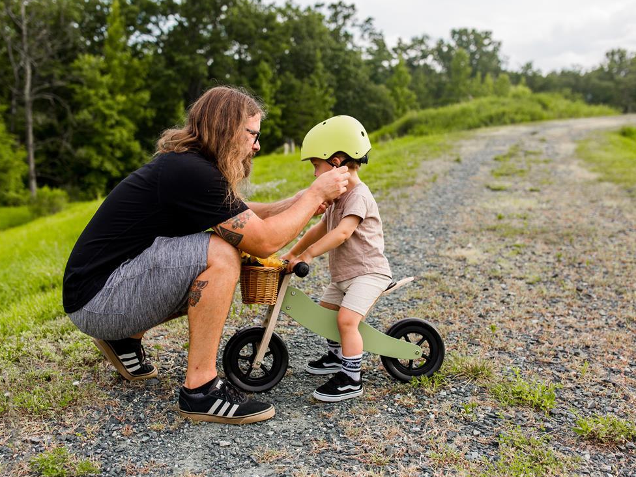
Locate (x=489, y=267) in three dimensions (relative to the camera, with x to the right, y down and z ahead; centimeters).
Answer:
(196, 33, 627)

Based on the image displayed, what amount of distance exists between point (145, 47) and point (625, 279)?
36.3m

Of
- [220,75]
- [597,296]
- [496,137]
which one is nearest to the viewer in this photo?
[597,296]

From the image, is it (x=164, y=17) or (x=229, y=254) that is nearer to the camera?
(x=229, y=254)

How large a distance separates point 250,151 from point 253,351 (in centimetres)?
126

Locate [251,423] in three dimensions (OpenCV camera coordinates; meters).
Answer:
(-0.38, 1.06, 3.08)

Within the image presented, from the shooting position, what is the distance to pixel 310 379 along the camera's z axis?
12.1 ft

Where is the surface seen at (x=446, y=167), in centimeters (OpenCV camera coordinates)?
(328, -181, 1397)

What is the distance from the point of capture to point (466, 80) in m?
57.4

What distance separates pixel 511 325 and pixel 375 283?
186cm

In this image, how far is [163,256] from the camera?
9.59ft

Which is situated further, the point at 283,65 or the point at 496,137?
the point at 283,65

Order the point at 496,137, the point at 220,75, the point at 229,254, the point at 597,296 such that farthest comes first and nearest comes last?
the point at 220,75
the point at 496,137
the point at 597,296
the point at 229,254

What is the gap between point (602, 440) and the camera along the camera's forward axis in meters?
2.95

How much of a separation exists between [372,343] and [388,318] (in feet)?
4.38

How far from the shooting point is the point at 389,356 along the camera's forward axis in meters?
3.50

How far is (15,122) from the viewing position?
30.2 meters

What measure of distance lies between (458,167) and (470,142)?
5.68 m

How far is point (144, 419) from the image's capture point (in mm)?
3092

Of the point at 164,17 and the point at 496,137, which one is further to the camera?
the point at 164,17

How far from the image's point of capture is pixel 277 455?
278cm

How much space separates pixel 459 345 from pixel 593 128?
69.9 ft

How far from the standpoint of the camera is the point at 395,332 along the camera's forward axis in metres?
3.57
